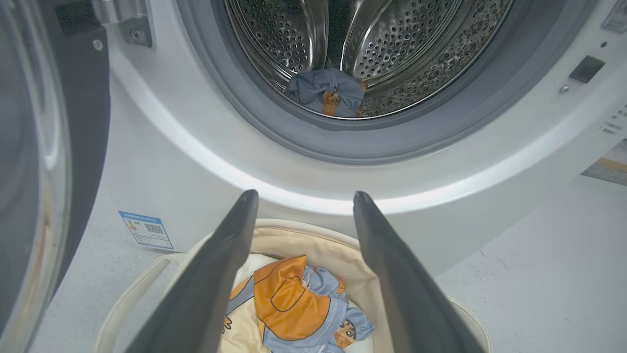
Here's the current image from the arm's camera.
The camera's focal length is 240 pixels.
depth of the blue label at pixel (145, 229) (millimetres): 418
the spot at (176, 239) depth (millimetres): 432
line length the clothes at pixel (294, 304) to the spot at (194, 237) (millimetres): 218
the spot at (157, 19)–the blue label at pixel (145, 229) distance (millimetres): 359
